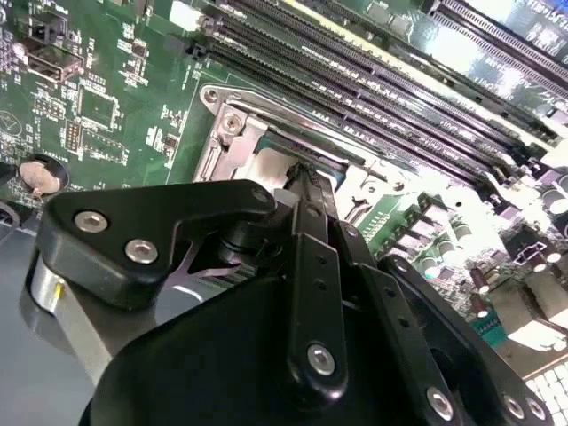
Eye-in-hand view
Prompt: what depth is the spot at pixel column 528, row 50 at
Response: That's 120 mm.

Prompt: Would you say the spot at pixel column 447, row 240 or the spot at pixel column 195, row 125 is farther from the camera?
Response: The spot at pixel column 447, row 240 is the farther one.

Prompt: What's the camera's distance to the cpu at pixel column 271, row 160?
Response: 161 mm or so.

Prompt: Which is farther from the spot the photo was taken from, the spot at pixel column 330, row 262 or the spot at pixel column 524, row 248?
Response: It's the spot at pixel column 524, row 248.

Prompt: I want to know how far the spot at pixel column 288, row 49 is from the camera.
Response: That's 132 mm.

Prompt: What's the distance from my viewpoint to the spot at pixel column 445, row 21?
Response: 117 mm or so.

